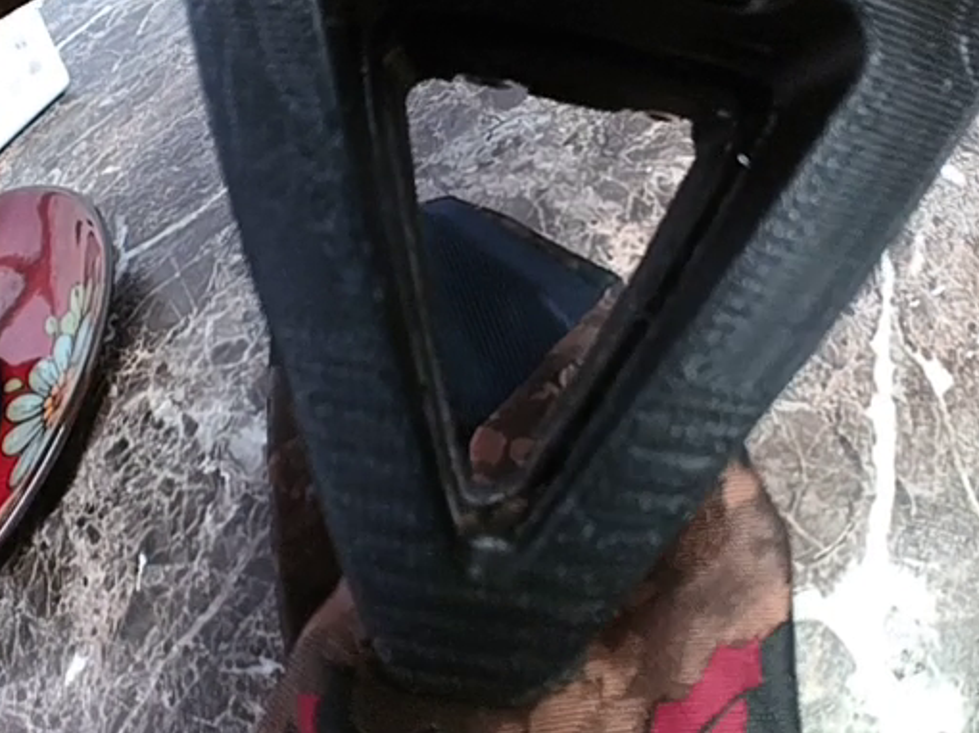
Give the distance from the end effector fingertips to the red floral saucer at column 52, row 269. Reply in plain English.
0.182 m away.
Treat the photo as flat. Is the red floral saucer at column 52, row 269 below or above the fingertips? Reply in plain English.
The red floral saucer at column 52, row 269 appears above the fingertips in the photo.
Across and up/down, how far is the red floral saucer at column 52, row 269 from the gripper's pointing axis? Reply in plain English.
You'd move 0.155 m left and 0.029 m up.
